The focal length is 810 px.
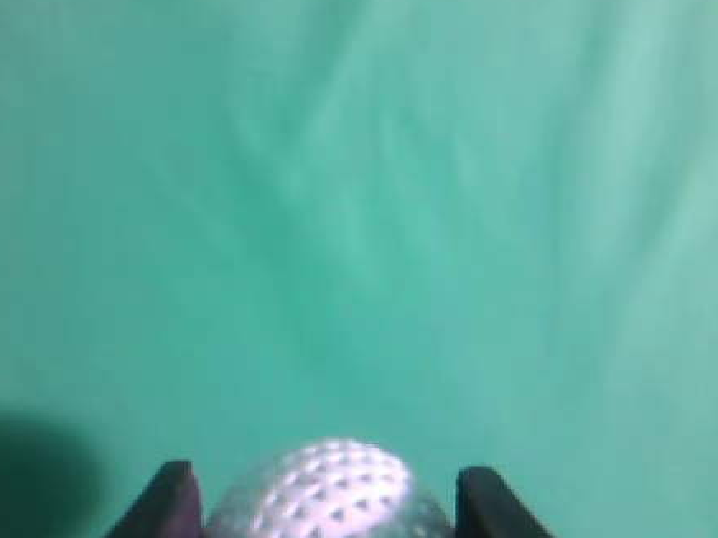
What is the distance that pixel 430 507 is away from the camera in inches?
4.46

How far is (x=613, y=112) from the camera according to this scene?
0.641 feet

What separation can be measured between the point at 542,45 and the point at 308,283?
7.8 centimetres

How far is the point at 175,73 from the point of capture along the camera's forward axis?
0.599 feet

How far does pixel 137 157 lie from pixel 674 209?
130 mm

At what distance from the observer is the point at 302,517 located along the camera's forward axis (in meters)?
0.107

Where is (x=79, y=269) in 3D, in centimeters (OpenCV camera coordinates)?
(-6.6, 0.0, 18.9)

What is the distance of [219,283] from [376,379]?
0.150ft

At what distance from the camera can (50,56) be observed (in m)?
0.179

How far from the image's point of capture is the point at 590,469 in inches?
8.44

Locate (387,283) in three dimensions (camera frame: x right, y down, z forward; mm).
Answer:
(7, 4, 197)

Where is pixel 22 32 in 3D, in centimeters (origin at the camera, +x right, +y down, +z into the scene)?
(-7.4, -5.2, 17.7)

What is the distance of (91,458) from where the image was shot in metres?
0.198

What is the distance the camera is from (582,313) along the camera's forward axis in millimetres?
205

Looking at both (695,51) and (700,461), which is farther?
(700,461)

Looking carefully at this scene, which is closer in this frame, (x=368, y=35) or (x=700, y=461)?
(x=368, y=35)

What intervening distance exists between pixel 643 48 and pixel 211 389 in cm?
13.0

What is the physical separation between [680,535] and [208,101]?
167mm

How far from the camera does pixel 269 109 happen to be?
186mm

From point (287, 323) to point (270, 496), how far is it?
88mm
